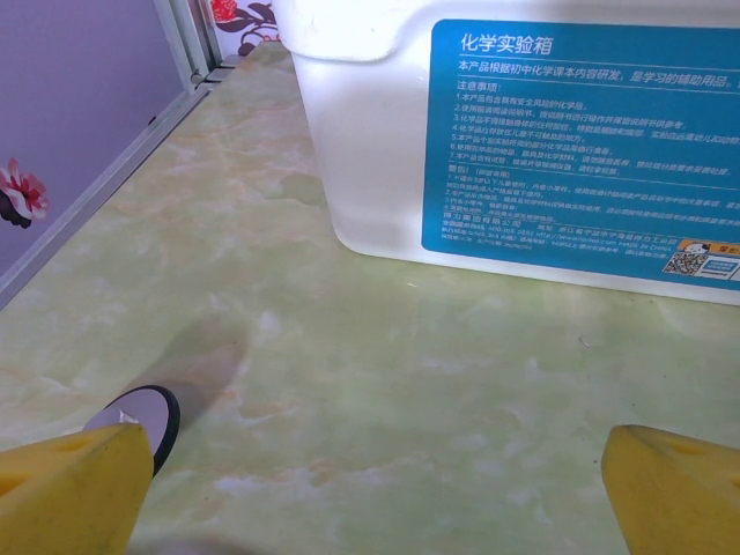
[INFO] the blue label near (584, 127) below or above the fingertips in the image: above
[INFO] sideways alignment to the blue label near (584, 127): right by 7 cm
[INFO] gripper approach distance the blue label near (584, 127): 8 cm
